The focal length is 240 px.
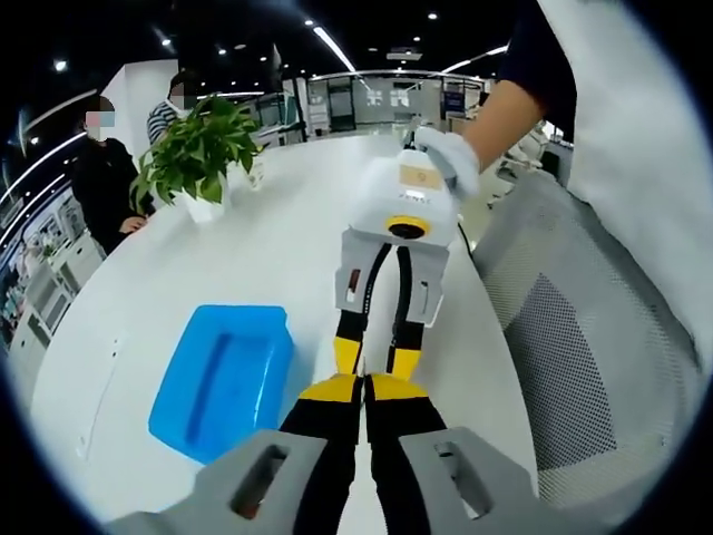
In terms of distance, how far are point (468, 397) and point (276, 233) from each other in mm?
429

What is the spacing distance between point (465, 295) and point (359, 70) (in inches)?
243.49

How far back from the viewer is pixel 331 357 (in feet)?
0.770

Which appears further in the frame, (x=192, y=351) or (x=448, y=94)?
(x=448, y=94)

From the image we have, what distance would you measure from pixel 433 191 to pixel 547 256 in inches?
8.88

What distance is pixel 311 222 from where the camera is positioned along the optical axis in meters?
0.472

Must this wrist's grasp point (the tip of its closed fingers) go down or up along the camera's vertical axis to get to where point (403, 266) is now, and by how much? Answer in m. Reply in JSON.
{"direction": "up", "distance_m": 0.059}

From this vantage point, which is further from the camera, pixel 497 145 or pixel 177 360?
pixel 497 145

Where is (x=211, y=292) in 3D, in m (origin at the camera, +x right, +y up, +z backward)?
(-0.243, -0.040, -0.324)

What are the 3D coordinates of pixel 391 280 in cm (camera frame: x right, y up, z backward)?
(4.2, -1.7, -32.1)

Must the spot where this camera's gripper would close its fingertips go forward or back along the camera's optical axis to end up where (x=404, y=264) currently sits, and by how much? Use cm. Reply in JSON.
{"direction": "forward", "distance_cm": 7.1}

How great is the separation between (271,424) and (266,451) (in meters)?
0.156

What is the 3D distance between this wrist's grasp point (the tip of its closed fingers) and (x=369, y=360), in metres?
0.120

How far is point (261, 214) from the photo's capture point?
1.752 feet

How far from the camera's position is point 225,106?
1.371ft

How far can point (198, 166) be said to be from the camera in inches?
16.50

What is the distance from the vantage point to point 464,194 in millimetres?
141

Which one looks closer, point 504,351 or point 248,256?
point 504,351

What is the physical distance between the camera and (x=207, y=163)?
418mm

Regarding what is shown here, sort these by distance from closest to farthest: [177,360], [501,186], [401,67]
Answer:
[177,360] → [501,186] → [401,67]

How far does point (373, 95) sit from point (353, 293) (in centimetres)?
618.2

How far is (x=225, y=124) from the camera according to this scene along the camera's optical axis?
417 millimetres

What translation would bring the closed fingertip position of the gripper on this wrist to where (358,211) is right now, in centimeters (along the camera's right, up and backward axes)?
(-0.5, 9.4, -3.0)

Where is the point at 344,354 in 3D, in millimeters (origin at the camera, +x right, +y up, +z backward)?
(-13, -68, -174)

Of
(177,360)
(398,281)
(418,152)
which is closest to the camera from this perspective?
(418,152)

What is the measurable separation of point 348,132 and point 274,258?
600.1 cm

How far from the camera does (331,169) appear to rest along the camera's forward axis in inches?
31.03
